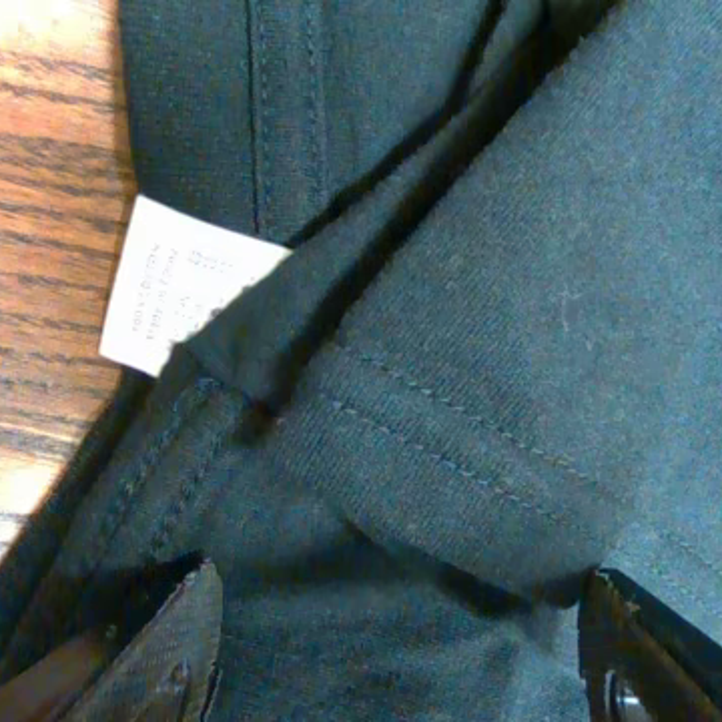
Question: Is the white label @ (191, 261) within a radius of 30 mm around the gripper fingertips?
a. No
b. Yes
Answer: a.

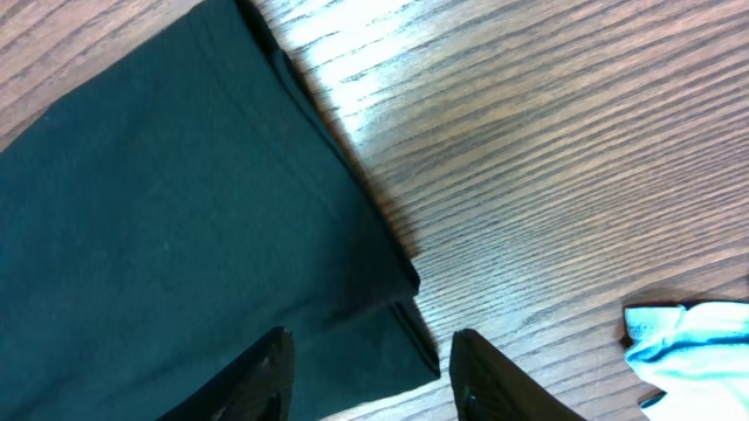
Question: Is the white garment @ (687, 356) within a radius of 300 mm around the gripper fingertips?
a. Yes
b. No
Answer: a.

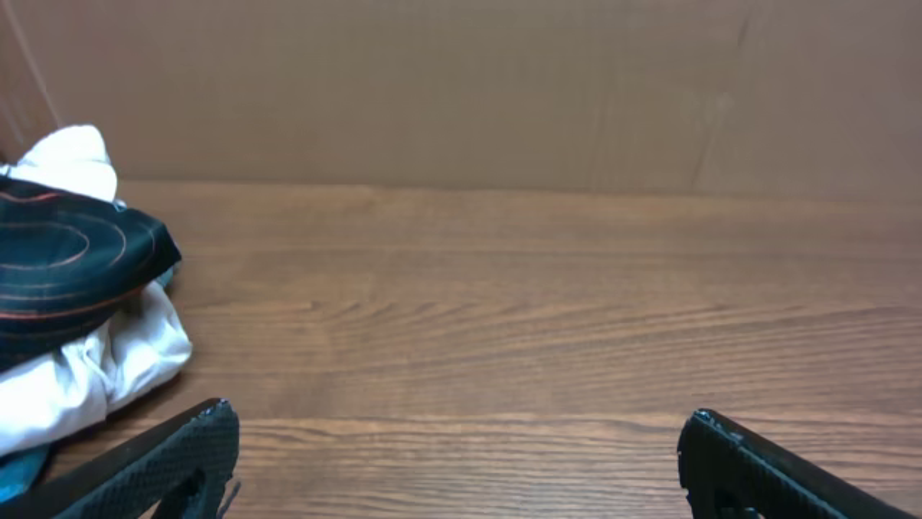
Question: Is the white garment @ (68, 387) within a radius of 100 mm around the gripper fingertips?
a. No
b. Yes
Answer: a.

